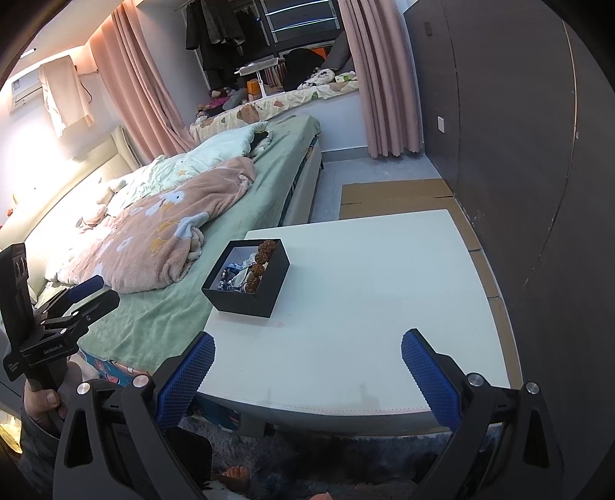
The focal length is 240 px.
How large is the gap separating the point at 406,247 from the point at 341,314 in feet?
0.553

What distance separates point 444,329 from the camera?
0.265m

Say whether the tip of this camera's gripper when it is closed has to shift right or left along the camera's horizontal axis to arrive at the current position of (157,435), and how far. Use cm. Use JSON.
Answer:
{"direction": "left", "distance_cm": 4.2}

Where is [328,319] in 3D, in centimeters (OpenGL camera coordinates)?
(3.1, -8.0, -33.2)

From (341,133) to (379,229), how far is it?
5.161 feet

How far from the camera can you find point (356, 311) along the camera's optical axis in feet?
1.080

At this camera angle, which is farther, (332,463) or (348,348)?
(332,463)

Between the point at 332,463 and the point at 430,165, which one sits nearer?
the point at 332,463

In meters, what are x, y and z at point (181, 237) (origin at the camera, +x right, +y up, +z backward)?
(-0.310, 0.064, -0.521)

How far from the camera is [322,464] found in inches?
19.07

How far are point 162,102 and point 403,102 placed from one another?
6.694 feet

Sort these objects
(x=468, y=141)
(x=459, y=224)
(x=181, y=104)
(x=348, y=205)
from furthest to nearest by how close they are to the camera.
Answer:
(x=181, y=104)
(x=348, y=205)
(x=459, y=224)
(x=468, y=141)

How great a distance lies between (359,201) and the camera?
1339 millimetres

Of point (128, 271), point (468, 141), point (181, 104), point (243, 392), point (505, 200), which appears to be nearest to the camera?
point (243, 392)

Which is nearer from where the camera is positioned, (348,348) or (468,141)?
(348,348)

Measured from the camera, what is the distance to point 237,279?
15.48 inches

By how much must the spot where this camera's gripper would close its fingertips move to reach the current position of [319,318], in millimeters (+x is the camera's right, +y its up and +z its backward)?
(16, -42, -207)

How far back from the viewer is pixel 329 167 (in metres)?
1.784

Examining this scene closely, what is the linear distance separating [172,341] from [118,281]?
0.959ft

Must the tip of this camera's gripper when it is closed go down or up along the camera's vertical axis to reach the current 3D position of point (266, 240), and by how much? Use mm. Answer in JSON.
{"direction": "up", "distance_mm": 73}

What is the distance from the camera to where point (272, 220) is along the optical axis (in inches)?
28.26

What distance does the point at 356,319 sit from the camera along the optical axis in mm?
320

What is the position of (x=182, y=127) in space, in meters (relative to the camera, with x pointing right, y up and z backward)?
(-1.159, 1.263, -1.712)

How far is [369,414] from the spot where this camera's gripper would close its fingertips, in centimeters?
17.7

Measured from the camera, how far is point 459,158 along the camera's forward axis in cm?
95.1

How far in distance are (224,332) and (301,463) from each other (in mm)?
495

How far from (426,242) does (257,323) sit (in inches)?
12.41
